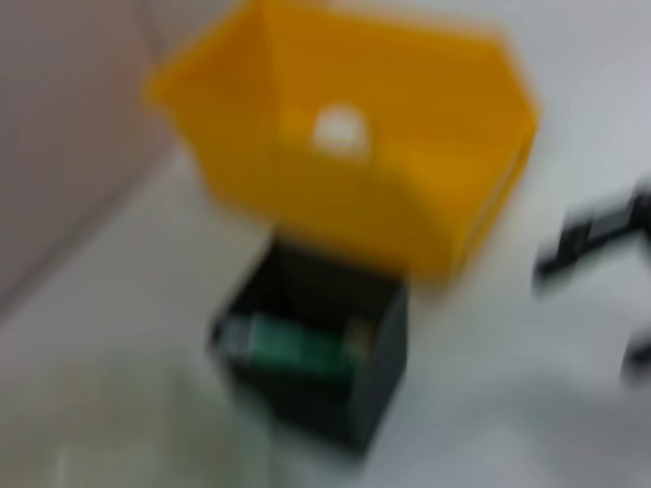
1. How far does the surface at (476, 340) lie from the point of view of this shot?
I'd say 16.4 inches.
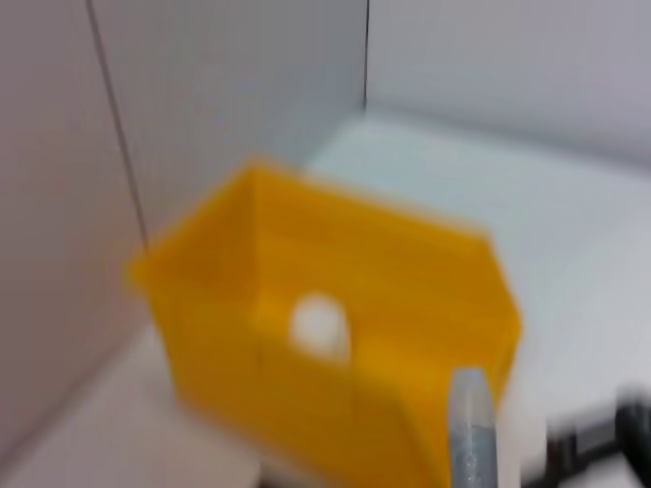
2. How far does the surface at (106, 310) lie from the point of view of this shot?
I'd say 17.9 inches.
